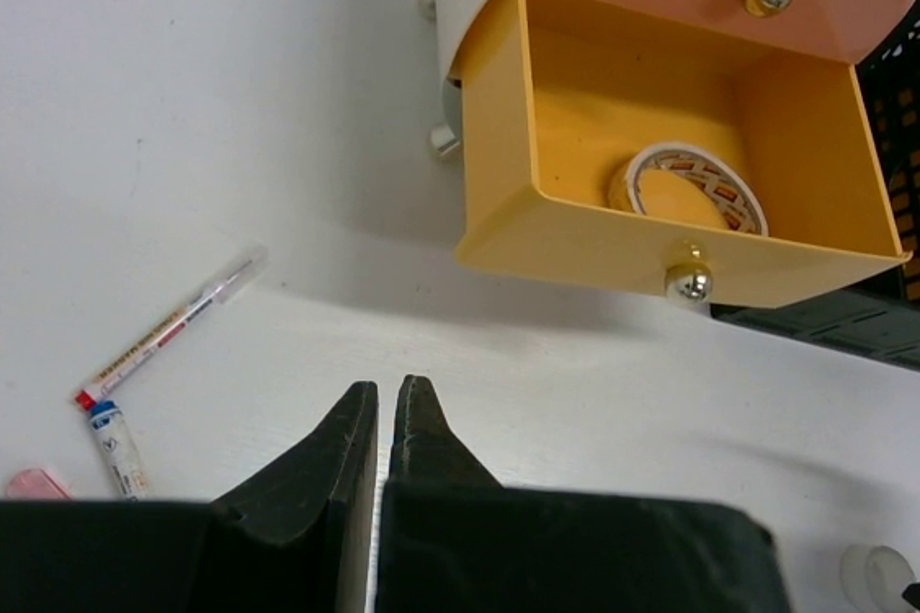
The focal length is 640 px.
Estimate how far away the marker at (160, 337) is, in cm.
35.7
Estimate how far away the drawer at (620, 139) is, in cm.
34.1
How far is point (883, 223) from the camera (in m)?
0.327
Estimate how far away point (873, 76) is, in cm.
56.8
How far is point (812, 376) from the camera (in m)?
0.507
